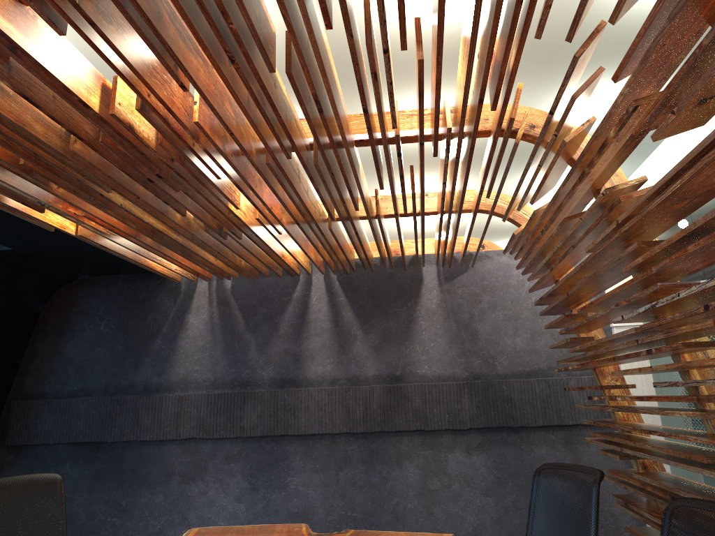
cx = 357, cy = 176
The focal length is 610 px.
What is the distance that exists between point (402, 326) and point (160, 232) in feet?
9.31

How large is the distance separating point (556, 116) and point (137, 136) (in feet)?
6.97

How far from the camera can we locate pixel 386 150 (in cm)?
340

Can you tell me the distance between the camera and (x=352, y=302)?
6679 mm

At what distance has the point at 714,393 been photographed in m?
3.05

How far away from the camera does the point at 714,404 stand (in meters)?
3.04

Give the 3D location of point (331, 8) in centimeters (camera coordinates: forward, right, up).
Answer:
(228, -10, 63)

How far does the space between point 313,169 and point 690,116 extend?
2219 mm

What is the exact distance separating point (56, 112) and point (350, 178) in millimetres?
1804

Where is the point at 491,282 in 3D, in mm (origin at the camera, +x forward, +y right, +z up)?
(6599, 1448, -1144)

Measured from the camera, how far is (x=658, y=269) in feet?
8.46

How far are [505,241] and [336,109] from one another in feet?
19.5

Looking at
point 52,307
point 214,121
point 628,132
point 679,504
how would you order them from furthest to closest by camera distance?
point 52,307 > point 214,121 > point 628,132 > point 679,504

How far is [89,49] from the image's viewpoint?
138 inches

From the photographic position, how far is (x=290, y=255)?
5.79 m

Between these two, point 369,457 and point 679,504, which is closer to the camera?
point 679,504

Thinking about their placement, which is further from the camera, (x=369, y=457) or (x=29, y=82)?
(x=369, y=457)

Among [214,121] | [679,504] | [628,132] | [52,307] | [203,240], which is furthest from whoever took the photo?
[52,307]

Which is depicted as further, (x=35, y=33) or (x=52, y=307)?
(x=52, y=307)

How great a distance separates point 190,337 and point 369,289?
2028mm

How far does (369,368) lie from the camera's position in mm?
6430

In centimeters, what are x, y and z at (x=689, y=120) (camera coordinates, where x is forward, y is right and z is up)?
(219, 119, 20)

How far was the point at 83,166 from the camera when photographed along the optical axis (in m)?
3.48
